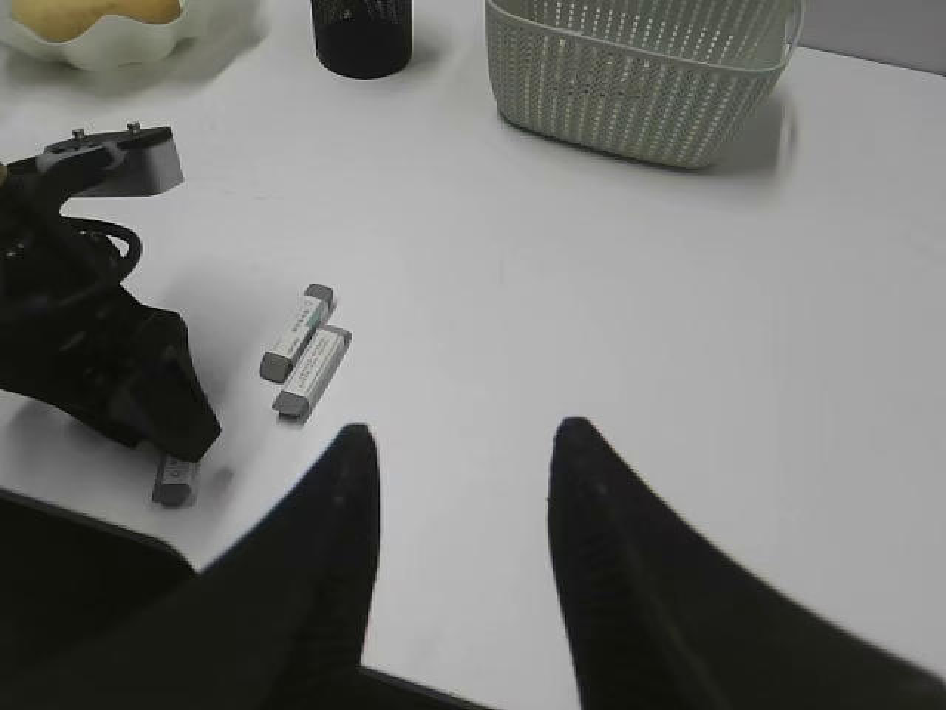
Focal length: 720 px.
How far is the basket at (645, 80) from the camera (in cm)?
45.0
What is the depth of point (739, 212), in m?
0.47
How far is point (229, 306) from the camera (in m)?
0.40
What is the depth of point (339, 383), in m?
0.38
